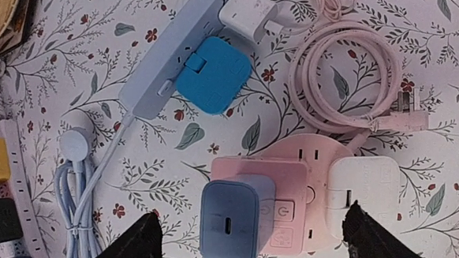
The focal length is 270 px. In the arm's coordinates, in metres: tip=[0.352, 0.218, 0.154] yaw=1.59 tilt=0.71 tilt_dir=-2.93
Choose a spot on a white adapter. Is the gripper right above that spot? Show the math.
White adapter: at (364, 180)
Where the gripper would land: (258, 219)
Gap right in the image ~ 0.068 m
Gap up in the image ~ 0.006 m
Image right, in the arm's axes = (cos(yaw), sin(yaw)) = (cos(1.59), sin(1.59)) = (-0.019, 1.000)
Image up, in the arm's axes = (-sin(yaw), cos(yaw)) = (-1.000, -0.019)
Move = gap right * image right + gap up * image up = 0.068 * (-0.019, 1.000) + 0.006 * (-1.000, -0.019) = (-0.007, 0.068) m
Target = tip + move = (0.352, 0.218) + (-0.007, 0.068) = (0.345, 0.286) m
Length of the move = sqrt((-0.007)**2 + 0.068**2) = 0.068 m
Lined up (within 0.02 m)? 0.068 >= 0.02, so no
